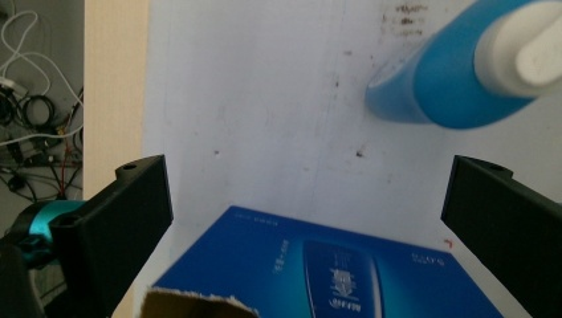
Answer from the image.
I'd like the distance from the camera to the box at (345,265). 24.1 centimeters or so.
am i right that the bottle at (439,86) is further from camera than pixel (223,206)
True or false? false
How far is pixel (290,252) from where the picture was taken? Looks like 24.6 centimeters.
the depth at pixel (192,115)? Approximately 31.9 centimeters.
